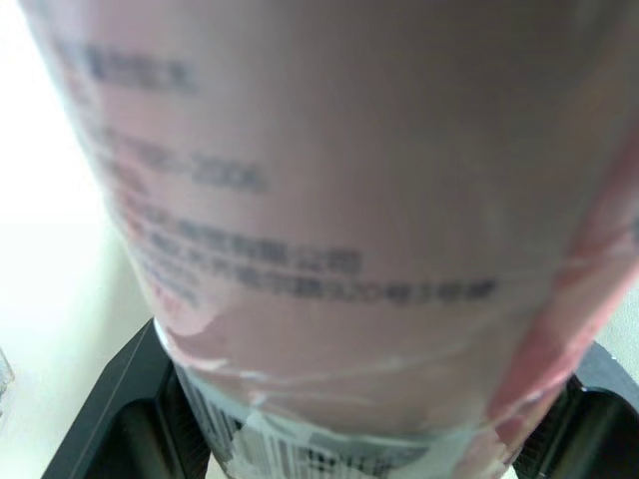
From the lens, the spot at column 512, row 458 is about 7 centimeters away.
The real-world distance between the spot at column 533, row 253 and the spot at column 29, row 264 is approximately 16 centimeters.
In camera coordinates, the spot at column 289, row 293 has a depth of 5 centimeters.
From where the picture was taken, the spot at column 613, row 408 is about 6 centimeters away.
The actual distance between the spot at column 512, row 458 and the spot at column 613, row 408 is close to 2 centimeters.
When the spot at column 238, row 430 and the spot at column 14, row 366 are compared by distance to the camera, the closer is the spot at column 238, row 430.
